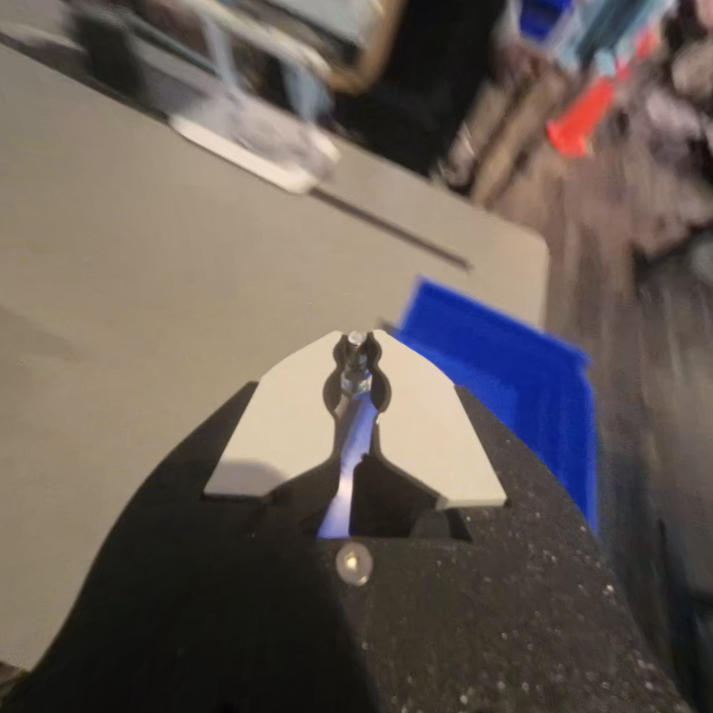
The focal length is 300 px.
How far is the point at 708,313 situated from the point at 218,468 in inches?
118.00

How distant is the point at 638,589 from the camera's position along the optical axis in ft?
3.585

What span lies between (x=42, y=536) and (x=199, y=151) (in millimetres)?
518

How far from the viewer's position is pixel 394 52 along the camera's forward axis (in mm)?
968

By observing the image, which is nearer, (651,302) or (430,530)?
(430,530)

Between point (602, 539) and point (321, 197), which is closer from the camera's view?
point (321, 197)

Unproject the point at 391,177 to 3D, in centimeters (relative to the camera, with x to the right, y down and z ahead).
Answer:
(6.5, -33.4, 55.7)

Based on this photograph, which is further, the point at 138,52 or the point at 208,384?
the point at 138,52

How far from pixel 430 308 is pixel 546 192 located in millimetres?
2472

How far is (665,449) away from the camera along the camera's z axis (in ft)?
4.556

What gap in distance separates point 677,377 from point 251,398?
2.342 metres

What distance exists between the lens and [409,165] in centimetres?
125.8

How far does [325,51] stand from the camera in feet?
1.164

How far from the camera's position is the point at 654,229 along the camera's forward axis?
7.416ft

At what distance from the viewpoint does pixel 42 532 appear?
0.243 m

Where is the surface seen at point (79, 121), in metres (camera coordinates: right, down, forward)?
(-0.404, -0.343, 0.437)

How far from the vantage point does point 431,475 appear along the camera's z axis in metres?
0.068

